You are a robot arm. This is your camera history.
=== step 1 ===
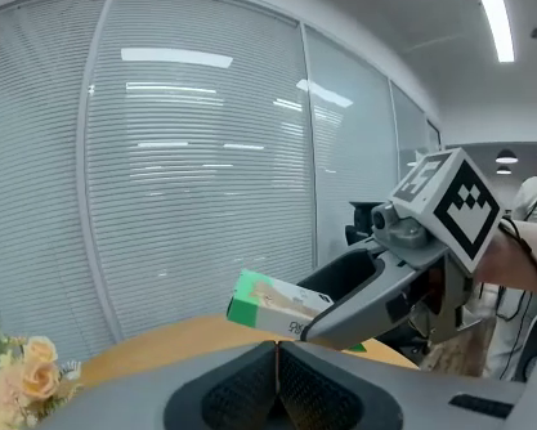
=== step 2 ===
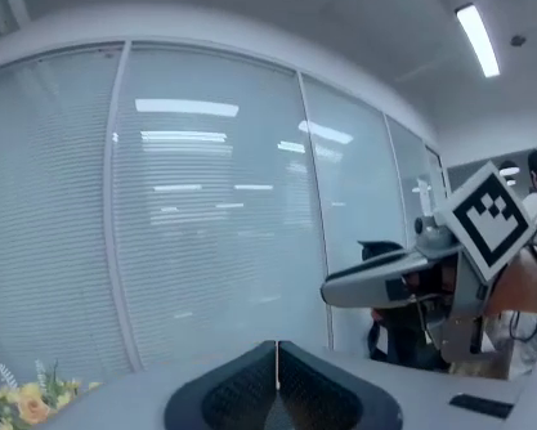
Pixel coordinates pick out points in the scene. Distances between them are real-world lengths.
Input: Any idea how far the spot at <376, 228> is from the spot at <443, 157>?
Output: 2.698 meters
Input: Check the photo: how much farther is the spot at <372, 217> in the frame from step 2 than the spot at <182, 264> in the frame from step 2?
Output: 0.606 meters
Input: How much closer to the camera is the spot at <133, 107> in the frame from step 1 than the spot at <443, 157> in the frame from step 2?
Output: 1.965 meters
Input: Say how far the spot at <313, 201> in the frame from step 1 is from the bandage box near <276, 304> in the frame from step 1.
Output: 1.002 meters
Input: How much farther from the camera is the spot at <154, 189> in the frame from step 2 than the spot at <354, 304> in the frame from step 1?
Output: 0.670 meters
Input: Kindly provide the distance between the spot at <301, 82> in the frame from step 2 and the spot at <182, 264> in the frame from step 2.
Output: 1.367 meters
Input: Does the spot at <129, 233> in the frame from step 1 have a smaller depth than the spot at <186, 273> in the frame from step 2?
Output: Yes
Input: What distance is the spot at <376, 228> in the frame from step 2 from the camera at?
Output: 1.393 meters
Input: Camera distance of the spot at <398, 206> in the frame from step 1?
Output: 0.149 meters
